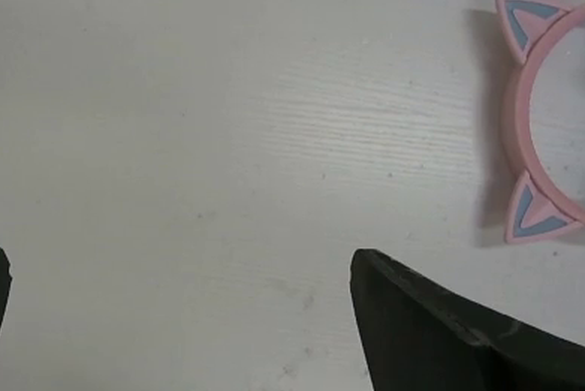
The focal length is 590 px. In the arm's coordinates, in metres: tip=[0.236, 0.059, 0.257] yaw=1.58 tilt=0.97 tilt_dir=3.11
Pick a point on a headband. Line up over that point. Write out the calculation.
Headband: pixel (521, 116)
Going straight down, the gripper lands at: (180, 249)
Offset right in the image ~ 0.236 m
Offset up in the image ~ 0.090 m
Image right, in the arm's axes = (cos(yaw), sin(yaw)) = (cos(1.58), sin(1.58)) = (-0.009, 1.000)
Image up, in the arm's axes = (-sin(yaw), cos(yaw)) = (-1.000, -0.009)
Move = offset right * image right + offset up * image up = 0.236 * (-0.009, 1.000) + 0.090 * (-1.000, -0.009) = (-0.092, 0.235) m
Goal = tip + move = (0.236, 0.059) + (-0.092, 0.235) = (0.144, 0.294) m
Length of the move = sqrt((-0.092)**2 + 0.235**2) = 0.252 m
Lined up already (within 0.02 m)? 0.252 >= 0.02, so no
